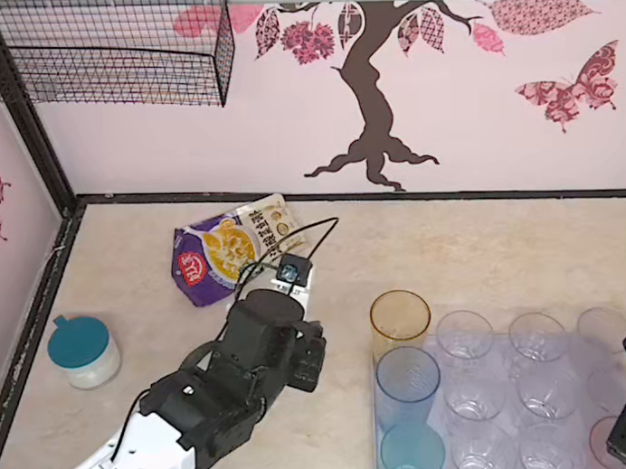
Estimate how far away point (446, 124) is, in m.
1.177
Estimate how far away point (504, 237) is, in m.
1.178
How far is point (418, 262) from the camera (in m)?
1.144
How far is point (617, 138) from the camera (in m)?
1.193
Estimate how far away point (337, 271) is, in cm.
113.0
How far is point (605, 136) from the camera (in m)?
1.194
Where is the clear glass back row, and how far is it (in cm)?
(548, 394), 90.2 cm
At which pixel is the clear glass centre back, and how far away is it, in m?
(551, 465), 0.893 m
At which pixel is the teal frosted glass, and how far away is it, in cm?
(410, 454), 88.8 cm
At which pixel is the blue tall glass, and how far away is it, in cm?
(403, 392), 81.8 cm
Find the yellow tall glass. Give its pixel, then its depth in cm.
(403, 319), 90.5 cm
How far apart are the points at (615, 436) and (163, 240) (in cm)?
78.8
